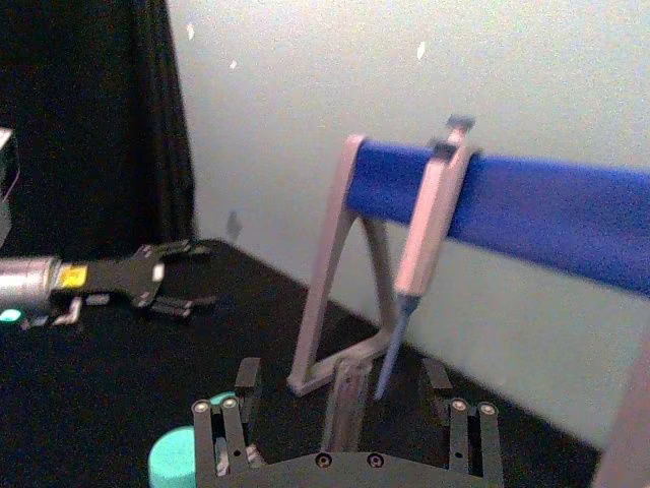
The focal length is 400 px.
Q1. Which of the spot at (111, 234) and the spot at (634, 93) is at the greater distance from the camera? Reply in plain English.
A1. The spot at (111, 234) is further.

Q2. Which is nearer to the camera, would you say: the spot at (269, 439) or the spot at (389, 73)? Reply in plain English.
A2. the spot at (269, 439)

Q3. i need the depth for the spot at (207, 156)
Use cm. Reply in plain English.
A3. It's roughly 90.3 cm from the lens.

